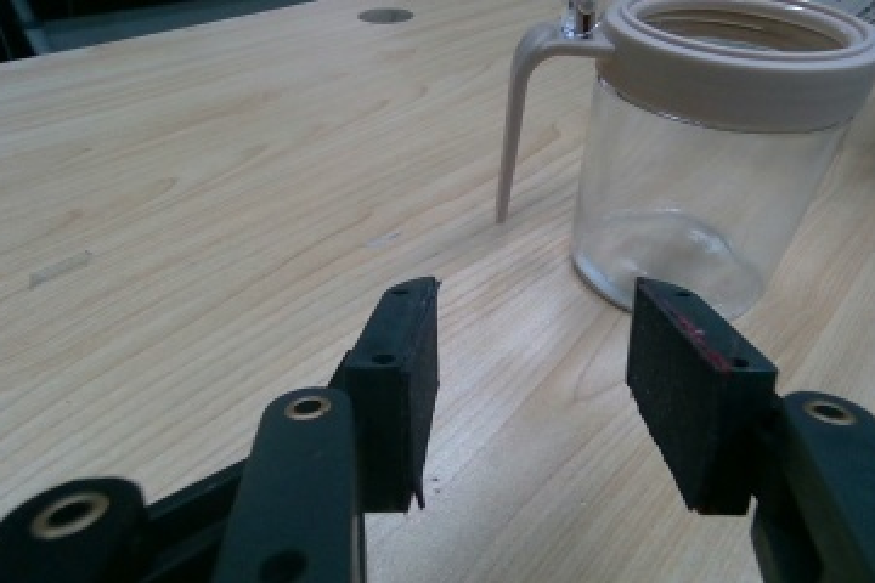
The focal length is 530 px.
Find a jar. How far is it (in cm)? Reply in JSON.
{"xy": [708, 171], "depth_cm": 15.5}
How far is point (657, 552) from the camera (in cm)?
13.3
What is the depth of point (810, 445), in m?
0.060
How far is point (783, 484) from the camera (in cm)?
6.5
